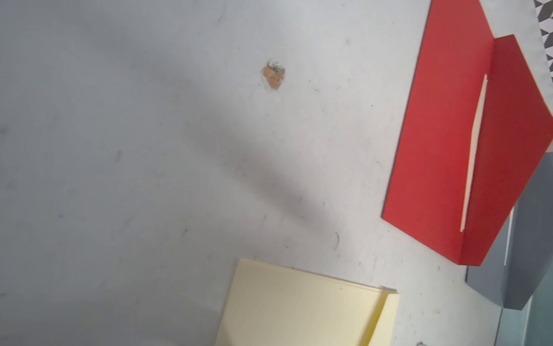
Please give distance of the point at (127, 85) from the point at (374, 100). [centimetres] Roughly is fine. I'd say 12 centimetres.
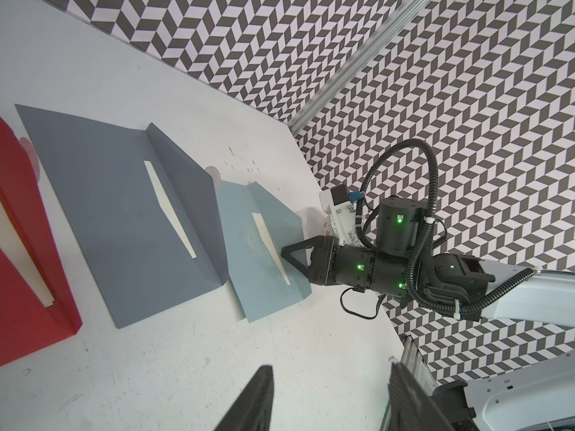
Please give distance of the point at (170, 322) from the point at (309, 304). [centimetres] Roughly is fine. I'd say 23 centimetres.
